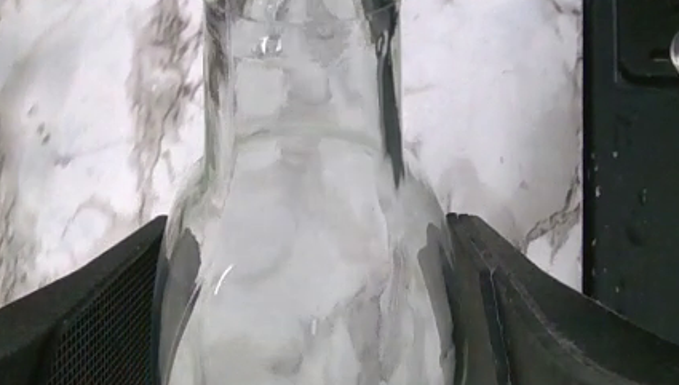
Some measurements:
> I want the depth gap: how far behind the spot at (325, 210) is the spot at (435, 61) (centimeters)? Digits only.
20.7
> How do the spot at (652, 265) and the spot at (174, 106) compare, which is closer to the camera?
spot at (652, 265)
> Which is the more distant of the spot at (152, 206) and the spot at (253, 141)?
spot at (152, 206)
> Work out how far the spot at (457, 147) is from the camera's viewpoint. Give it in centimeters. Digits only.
30.2
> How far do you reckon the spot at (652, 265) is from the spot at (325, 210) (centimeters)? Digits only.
20.7
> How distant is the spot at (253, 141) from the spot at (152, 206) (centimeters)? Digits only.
23.7
